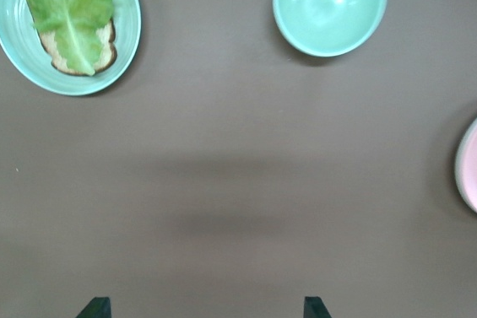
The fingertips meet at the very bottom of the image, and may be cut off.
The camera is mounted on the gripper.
Compute the lateral displacement of the blue plate at (326, 14) from the center of the fingertips. Tell me briefly. -> Maybe 14.1 cm right.
Quick check: fingertips to the blue plate at (326, 14), along the approach axis, how far? Tell me briefly. -> 29.7 cm or so.
Tell me whether the blue plate at (326, 14) is above or below the gripper axis in the wrist view, and how far. Answer in a sentence. -> It's 26.1 cm up.
